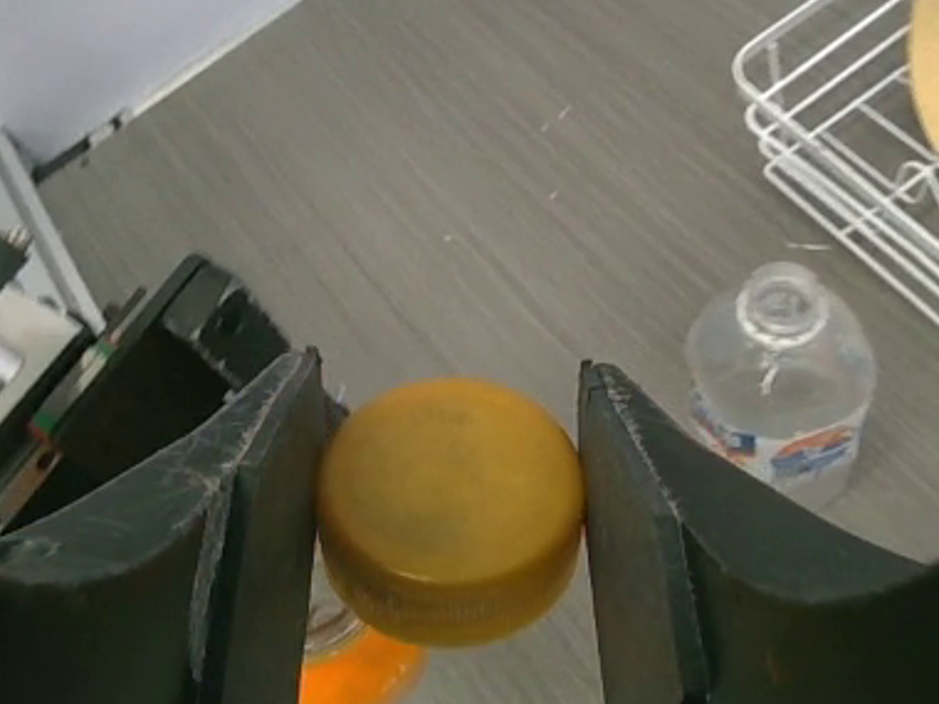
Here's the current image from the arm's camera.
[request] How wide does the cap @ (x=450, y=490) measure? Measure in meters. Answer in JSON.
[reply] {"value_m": 0.035}
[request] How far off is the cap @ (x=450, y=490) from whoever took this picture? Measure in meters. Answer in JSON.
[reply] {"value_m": 0.131}
